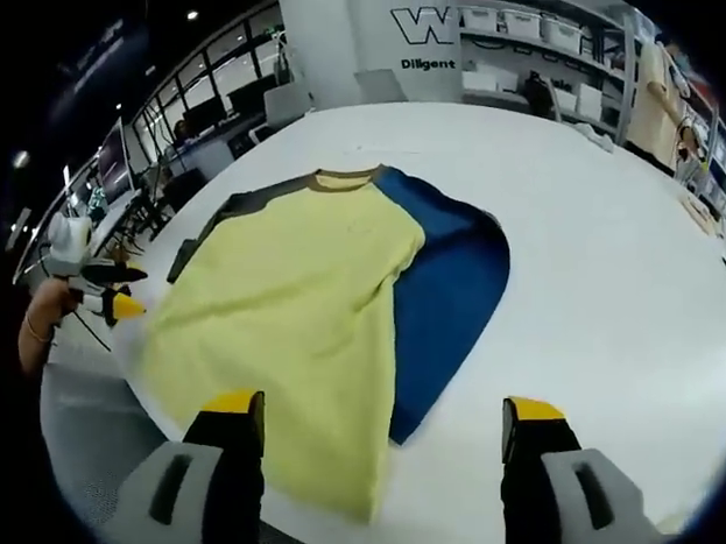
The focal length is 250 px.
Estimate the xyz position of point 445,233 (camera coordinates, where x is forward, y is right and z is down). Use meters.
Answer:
(0.253, 0.089, -0.042)

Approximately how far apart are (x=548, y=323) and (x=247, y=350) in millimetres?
280

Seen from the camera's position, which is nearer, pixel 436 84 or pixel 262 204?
pixel 262 204

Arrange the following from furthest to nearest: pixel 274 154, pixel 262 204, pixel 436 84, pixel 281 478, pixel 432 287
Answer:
pixel 436 84 > pixel 274 154 > pixel 262 204 > pixel 432 287 > pixel 281 478

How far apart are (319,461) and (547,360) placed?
19.4cm

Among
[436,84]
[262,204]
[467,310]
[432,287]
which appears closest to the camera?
[467,310]

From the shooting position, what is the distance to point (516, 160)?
37.6cm

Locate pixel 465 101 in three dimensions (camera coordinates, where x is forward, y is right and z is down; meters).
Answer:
(1.562, 0.821, -1.447)

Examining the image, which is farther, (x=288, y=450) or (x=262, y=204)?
(x=262, y=204)

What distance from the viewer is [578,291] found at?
0.589 ft

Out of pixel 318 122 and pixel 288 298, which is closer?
pixel 288 298

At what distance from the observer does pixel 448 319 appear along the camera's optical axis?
0.634 feet

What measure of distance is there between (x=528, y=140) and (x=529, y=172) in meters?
0.233

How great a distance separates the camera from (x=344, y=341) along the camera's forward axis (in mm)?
198

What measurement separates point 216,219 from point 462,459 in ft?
1.508

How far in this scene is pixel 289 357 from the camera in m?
0.197

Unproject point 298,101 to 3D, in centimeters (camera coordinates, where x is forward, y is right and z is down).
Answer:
(182.4, -61.6, -158.1)

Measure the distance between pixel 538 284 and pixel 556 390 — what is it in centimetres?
10.7

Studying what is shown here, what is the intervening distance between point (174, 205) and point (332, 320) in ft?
9.320

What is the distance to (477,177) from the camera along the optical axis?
34.1 centimetres

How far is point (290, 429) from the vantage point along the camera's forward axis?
155mm

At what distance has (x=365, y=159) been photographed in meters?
0.442

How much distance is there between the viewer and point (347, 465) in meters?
0.131
